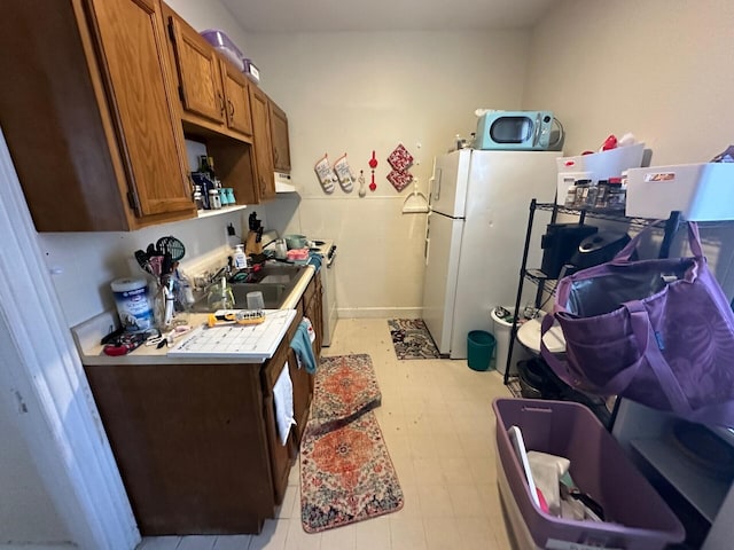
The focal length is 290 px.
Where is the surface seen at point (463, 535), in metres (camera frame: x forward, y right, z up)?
(1.30, 0.43, -1.16)

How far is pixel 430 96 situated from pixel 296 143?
133 cm

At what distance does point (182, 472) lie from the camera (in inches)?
46.6

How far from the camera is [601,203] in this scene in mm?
1396

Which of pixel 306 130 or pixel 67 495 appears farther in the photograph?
pixel 306 130

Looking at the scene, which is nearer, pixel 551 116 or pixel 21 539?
pixel 21 539

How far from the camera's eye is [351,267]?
125 inches

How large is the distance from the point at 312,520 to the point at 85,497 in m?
0.89

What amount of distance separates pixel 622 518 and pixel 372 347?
188 cm

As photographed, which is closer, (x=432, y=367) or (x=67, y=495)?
(x=67, y=495)

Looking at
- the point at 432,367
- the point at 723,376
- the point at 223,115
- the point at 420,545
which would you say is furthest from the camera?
the point at 432,367

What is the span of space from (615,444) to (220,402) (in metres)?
1.63

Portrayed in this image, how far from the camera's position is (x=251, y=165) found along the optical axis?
1897 millimetres

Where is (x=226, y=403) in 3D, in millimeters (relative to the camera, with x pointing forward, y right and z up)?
(1098, -531, -487)

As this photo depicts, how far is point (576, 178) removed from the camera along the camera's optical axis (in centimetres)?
156

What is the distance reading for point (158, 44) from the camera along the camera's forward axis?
3.49 ft

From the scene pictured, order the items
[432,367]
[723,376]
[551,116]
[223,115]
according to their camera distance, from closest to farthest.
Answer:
[723,376]
[223,115]
[551,116]
[432,367]

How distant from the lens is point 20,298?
0.86m

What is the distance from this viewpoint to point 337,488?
4.89 feet

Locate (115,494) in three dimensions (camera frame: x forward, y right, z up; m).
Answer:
(1.16, -1.00, -0.87)

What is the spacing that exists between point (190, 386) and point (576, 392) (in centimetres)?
209

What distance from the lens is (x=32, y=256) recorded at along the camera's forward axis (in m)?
0.89

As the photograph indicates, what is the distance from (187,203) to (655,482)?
226 centimetres
